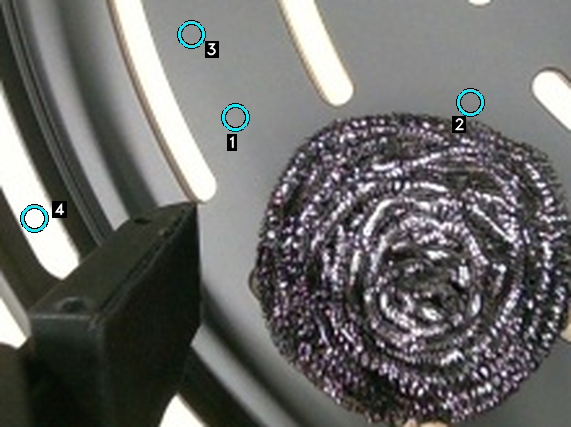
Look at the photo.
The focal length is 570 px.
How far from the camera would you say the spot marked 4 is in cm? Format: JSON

{"estimate_cm": 15}

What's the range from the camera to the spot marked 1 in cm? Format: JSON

{"estimate_cm": 14}

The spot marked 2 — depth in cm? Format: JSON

{"estimate_cm": 13}

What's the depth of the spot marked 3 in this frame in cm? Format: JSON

{"estimate_cm": 14}

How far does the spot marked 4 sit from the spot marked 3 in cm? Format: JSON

{"estimate_cm": 6}

